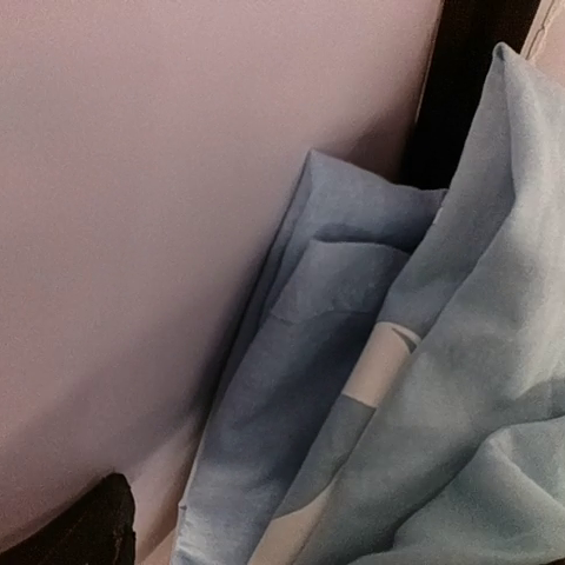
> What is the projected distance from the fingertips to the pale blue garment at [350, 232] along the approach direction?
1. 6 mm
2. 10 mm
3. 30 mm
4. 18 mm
3. 30 mm
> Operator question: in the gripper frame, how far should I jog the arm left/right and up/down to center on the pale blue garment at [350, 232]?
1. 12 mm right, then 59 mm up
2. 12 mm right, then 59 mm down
1. 12 mm right, then 59 mm up
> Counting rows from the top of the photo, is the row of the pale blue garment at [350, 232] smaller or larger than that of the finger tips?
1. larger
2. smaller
2. smaller
